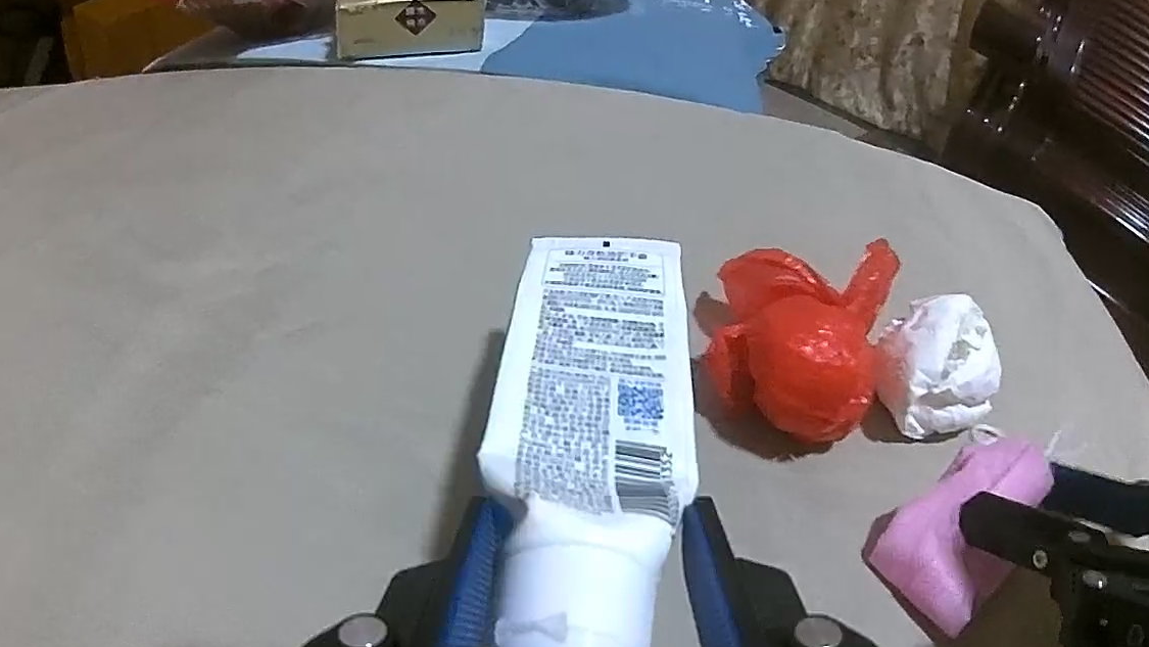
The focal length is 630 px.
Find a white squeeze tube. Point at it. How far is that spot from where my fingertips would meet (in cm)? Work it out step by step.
Where the fingertips would meet: at (593, 530), depth ~ 13.1 cm
White squeeze tube: at (588, 438), depth ~ 13.2 cm
Ahead = object depth - fingertip depth = 13.2 - 13.1 = 0.1 cm
Right of the fingertips ~ -0.1 cm
Down from the fingertips ~ -1.9 cm
Total distance = sqrt(ahead**2 + right**2 + down**2) = sqrt(0.1**2 + (-0.1)**2 + (-1.9)**2) = 1.9 cm
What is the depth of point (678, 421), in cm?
13.9
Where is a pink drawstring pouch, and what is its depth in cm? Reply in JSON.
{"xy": [923, 554], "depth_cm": 16.5}
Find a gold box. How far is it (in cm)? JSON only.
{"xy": [419, 14], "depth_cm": 42.1}
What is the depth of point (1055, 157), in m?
1.039
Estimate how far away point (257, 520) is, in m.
0.166
